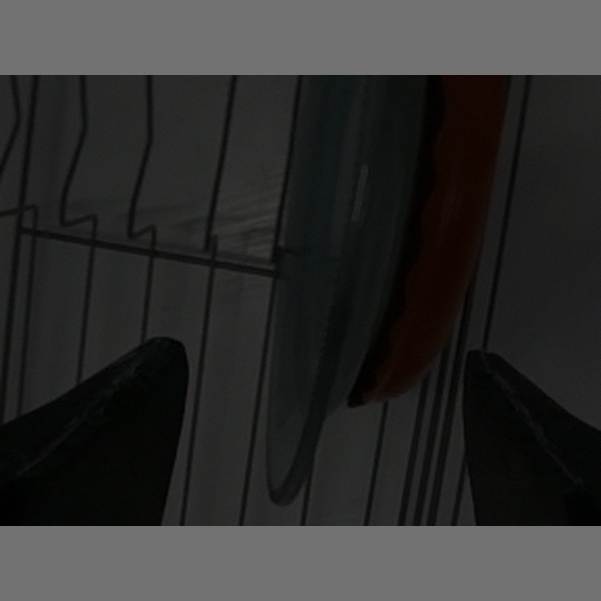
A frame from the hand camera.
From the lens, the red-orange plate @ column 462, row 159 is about 215mm away.
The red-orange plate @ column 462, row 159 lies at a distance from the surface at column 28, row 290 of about 286mm.
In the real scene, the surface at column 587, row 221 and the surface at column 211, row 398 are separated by 201mm, point to point.
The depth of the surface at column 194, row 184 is 404mm.
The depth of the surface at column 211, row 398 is 415mm.
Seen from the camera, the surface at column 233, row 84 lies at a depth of 392mm.
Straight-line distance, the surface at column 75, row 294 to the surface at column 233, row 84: 135mm.
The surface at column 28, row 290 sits 432mm from the camera.
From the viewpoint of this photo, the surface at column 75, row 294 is 427mm away.
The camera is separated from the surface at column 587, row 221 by 365mm.
